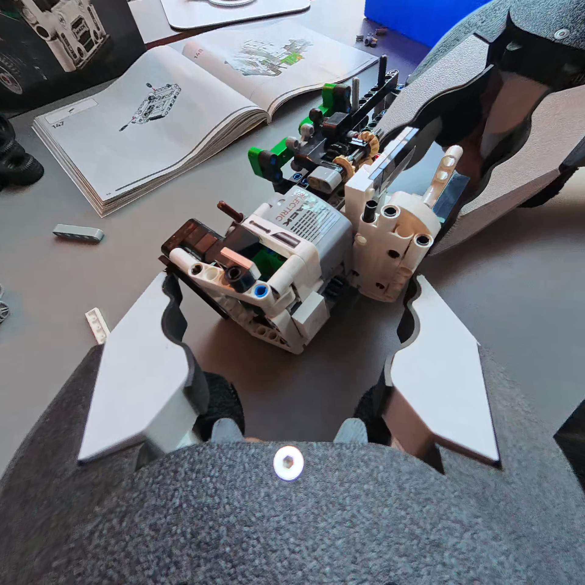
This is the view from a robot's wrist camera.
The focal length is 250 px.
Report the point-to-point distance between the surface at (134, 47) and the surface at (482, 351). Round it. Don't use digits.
Forty-seven centimetres
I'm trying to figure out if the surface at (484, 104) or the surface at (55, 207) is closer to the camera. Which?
The surface at (484, 104)
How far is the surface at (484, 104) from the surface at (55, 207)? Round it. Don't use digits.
Thirty-four centimetres
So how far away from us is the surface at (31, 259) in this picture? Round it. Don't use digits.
Nineteen centimetres
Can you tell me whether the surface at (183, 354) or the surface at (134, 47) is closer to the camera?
The surface at (183, 354)
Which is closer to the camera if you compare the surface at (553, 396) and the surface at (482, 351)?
The surface at (482, 351)
